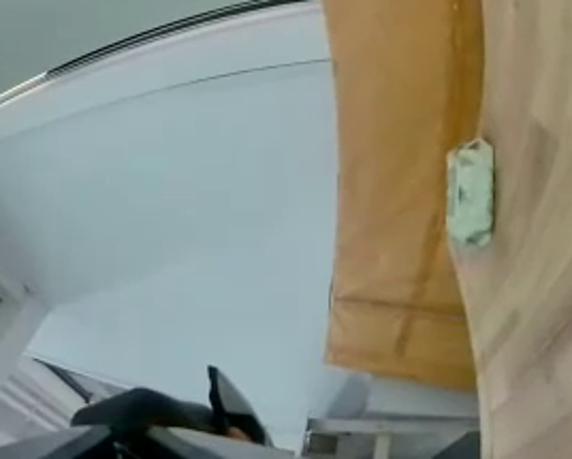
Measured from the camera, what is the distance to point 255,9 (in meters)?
0.716

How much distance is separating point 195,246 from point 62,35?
82.2 centimetres

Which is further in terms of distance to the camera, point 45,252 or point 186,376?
point 186,376

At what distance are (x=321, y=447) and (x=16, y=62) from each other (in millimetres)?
2522

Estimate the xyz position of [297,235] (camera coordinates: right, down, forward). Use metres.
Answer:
(0.035, 0.019, 1.017)

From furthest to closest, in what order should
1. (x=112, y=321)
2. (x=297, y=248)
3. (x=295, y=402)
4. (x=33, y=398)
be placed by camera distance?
(x=33, y=398)
(x=295, y=402)
(x=112, y=321)
(x=297, y=248)

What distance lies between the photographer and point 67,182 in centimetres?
94.9

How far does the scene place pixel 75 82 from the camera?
699mm

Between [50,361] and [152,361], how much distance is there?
5.492 feet

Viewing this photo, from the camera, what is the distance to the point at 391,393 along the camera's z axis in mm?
1265

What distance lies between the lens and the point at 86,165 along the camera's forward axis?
2.952ft

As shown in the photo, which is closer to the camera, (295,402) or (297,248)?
(297,248)

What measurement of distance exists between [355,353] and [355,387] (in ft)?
1.423

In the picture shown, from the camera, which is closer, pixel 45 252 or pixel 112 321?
pixel 45 252

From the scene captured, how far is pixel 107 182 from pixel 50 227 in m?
0.465

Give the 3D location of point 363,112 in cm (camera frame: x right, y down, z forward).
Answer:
(16.7, -23.5, 70.2)

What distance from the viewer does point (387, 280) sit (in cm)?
97.5

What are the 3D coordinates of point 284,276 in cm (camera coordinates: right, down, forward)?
(0.0, 15.7, 113.6)

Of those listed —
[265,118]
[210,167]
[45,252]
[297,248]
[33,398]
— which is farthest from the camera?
[33,398]

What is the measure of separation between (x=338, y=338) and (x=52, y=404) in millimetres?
5173

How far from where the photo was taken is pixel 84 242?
1.150 metres

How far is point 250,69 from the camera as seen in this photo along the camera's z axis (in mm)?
698

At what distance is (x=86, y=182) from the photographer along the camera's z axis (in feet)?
3.112
